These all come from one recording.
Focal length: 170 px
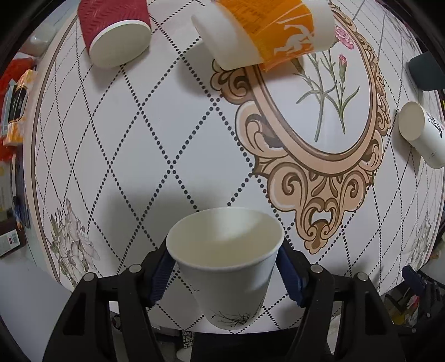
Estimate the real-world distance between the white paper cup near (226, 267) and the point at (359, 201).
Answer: 15.4 cm
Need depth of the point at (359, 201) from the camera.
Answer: 13.5 cm
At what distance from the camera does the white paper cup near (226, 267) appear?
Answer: 7.2 cm
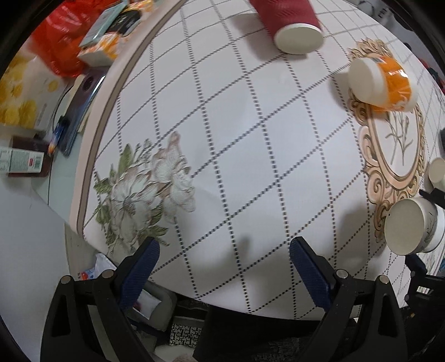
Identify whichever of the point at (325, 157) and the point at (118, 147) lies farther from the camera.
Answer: the point at (118, 147)
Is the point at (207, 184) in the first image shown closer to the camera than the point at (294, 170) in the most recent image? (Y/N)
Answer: Y
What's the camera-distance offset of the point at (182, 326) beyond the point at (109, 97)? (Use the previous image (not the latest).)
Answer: 4.1 cm
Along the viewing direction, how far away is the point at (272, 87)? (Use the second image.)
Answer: 16.0 cm
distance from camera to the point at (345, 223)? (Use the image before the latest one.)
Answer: 13.9 cm
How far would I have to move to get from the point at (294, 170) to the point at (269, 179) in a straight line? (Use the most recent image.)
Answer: 2.8 cm
